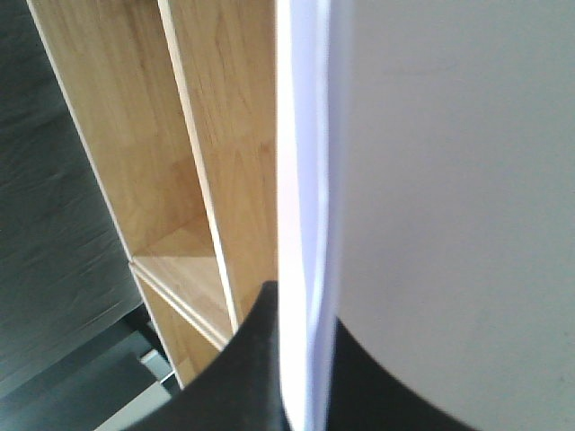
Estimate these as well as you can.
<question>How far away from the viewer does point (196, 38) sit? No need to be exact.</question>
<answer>approximately 36 cm</answer>
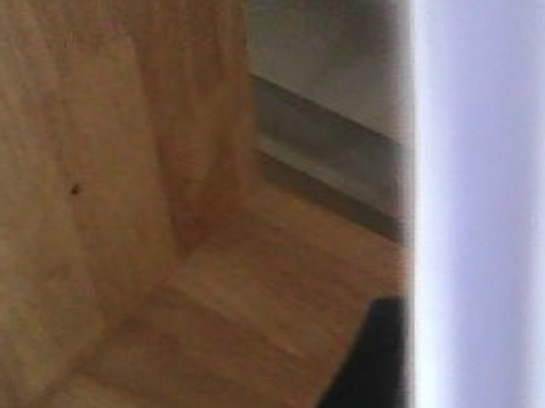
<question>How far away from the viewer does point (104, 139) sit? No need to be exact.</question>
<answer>approximately 51 cm</answer>
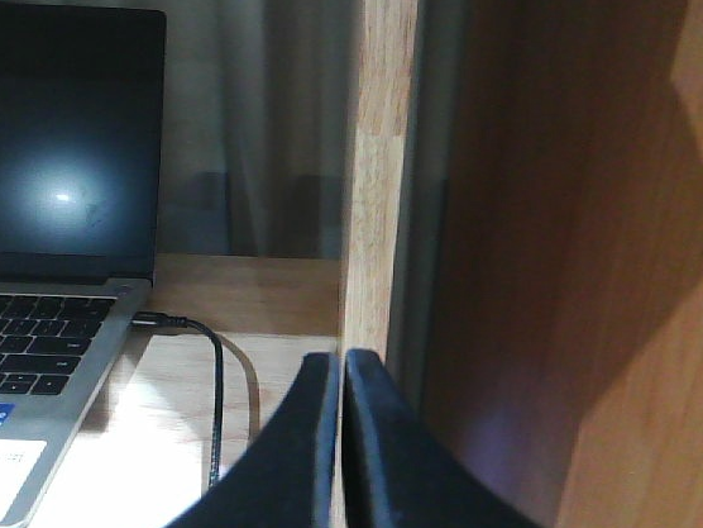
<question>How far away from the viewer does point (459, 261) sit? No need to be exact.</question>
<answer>approximately 71 cm</answer>
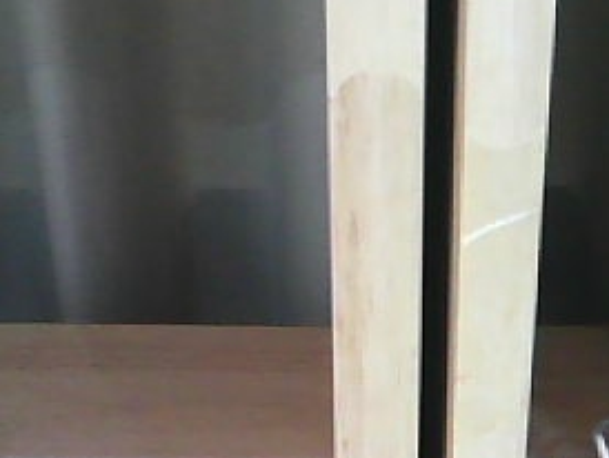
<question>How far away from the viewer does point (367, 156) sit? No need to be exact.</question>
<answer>approximately 19 cm</answer>
